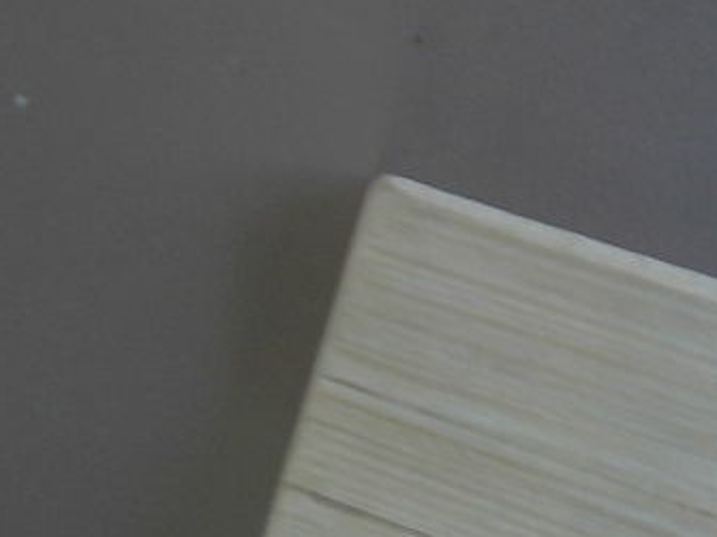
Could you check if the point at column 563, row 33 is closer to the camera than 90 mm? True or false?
False.
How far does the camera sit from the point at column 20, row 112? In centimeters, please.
22.7 cm.
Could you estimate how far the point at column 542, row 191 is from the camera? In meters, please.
0.202 m.
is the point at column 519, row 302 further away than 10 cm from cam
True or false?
True.
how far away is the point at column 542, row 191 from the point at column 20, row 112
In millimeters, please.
118 mm.
